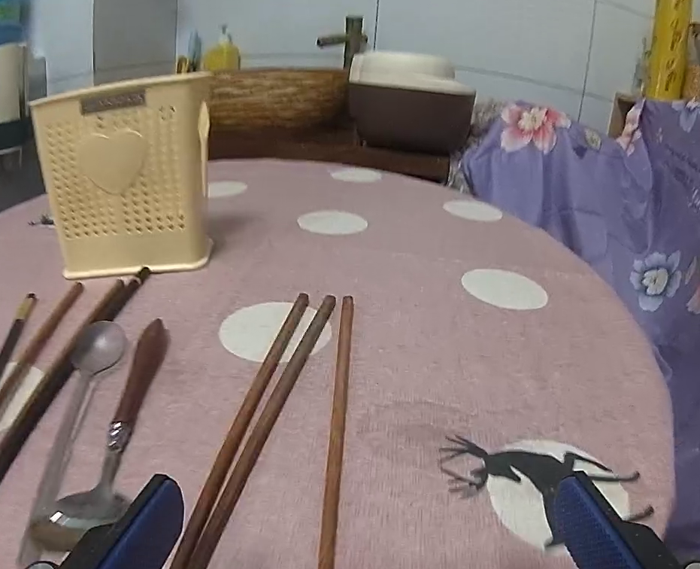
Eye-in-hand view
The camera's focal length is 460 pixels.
the surface at x=581, y=396 vs the surface at x=371, y=220 closest:
the surface at x=581, y=396
more remote of the surface at x=165, y=10 and the surface at x=475, y=136:
the surface at x=165, y=10
the surface at x=626, y=211 or the surface at x=692, y=427 in front:
the surface at x=692, y=427
